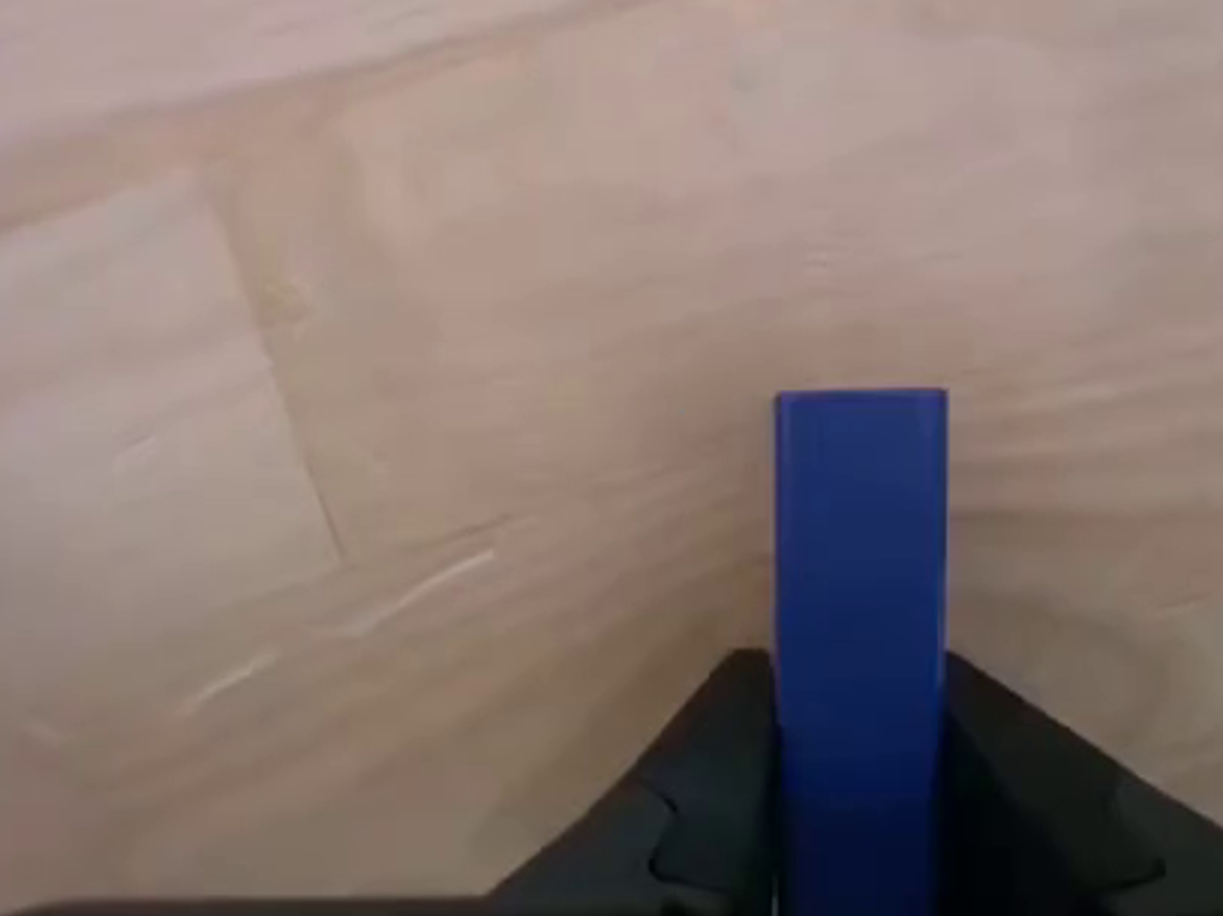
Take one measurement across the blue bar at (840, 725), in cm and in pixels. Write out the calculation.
Real size ≈ 1.4 cm
Endpoints: (778, 725), (940, 727)
Size in the image = √((940 - 778)² + (727 - 725)²) = 162 px
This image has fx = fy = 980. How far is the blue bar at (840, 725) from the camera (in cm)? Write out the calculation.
Depth = focal length · real size / size in the image = 980 · 1.4 / 162 = 8.5 cm
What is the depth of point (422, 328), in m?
0.10
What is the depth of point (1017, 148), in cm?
9.8
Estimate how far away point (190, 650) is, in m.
0.11
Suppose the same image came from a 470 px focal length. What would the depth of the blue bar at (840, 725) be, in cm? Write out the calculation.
Depth = focal length · real size / size in the image = 470 · 1.4 / 162 = 4.1 cm
